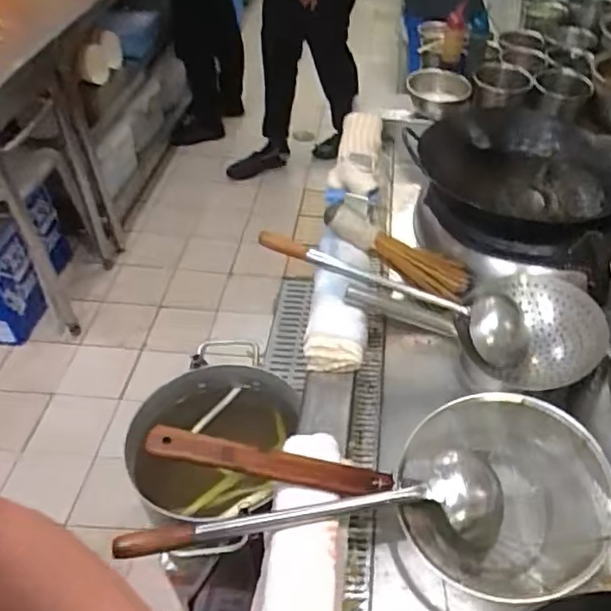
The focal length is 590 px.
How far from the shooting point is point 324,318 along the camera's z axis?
96.4cm

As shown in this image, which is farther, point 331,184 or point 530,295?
point 331,184

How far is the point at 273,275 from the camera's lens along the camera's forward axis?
220.6 cm

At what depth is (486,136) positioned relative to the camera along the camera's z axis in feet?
4.262

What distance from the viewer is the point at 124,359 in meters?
2.008

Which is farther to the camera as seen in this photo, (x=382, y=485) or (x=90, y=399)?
(x=90, y=399)

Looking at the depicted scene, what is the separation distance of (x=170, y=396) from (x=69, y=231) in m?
1.394

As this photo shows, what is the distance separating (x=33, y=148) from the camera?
2.001 meters

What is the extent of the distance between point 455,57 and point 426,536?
1.304 m

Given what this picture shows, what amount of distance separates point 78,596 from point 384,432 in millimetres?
598

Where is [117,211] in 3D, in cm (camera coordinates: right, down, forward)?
(-66.3, -34.6, 230.6)

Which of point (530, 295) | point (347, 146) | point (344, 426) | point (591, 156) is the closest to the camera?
point (344, 426)

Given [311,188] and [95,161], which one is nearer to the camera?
[95,161]

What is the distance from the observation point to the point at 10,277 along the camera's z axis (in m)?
1.957

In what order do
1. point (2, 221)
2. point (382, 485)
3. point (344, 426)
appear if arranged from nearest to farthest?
point (382, 485) < point (344, 426) < point (2, 221)

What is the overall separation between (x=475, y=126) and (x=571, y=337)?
0.578m

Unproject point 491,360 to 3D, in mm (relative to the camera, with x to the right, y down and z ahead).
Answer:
(329, 96, 976)

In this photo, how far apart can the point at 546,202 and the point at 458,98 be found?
43.8 cm

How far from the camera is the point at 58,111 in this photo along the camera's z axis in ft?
6.275

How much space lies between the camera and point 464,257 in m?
1.123

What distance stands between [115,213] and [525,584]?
195.8 cm

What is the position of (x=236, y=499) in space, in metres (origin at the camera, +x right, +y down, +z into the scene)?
(-0.105, 0.325, 1.005)

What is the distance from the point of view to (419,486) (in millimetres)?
764
